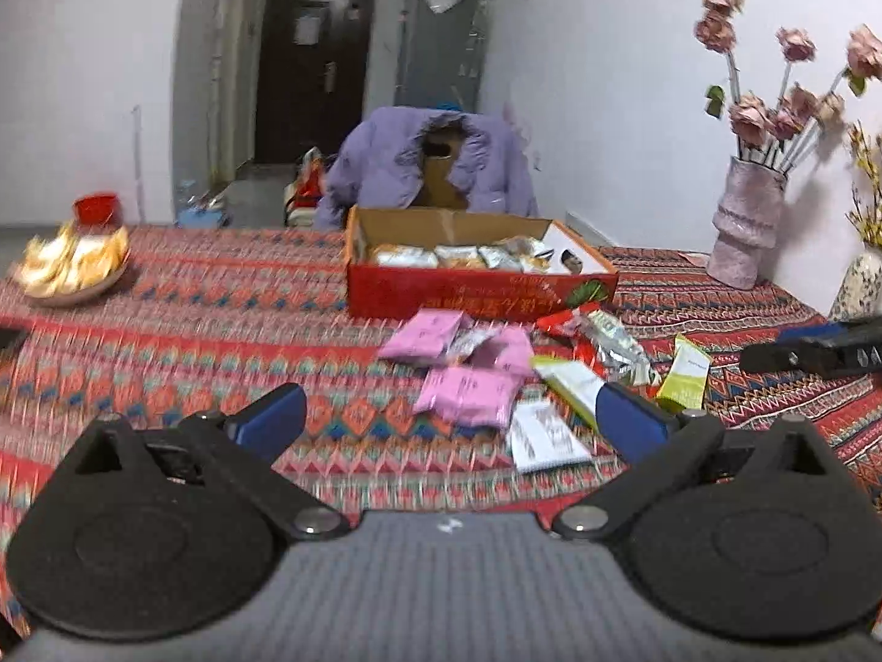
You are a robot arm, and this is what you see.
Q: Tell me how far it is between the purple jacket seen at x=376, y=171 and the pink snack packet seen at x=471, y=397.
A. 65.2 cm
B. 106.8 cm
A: B
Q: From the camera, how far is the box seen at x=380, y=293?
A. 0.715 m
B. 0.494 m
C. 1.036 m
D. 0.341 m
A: B
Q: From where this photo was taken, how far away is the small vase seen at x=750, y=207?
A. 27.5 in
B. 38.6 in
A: A
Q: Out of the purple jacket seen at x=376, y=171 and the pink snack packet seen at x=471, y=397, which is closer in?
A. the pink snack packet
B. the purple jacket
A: A
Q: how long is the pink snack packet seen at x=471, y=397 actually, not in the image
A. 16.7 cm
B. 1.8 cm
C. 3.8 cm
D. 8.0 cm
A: D
